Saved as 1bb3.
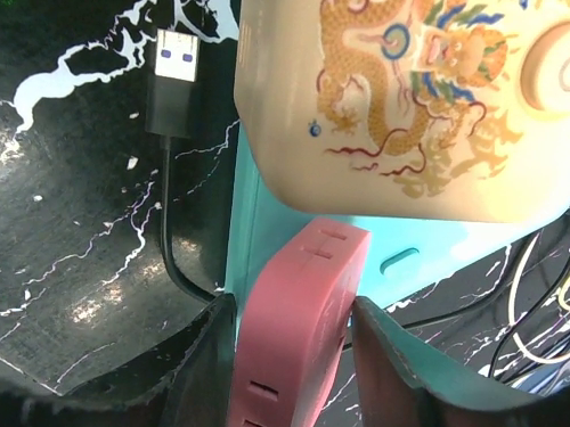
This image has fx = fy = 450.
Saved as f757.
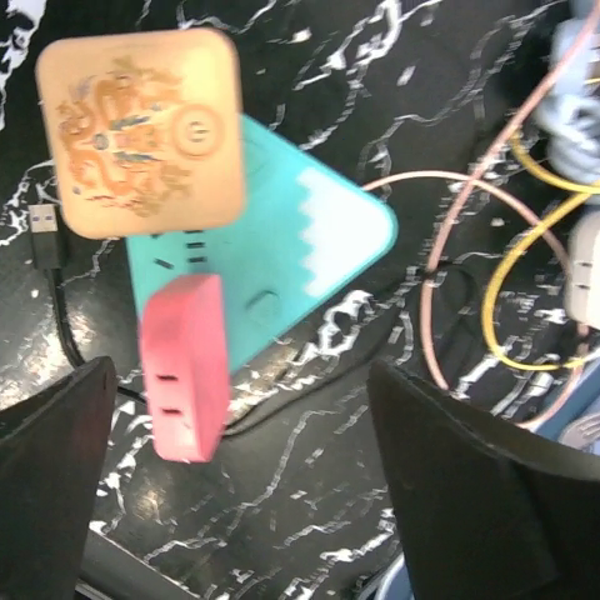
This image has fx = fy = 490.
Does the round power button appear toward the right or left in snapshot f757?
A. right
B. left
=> B. left
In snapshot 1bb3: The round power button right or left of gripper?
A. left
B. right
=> B. right
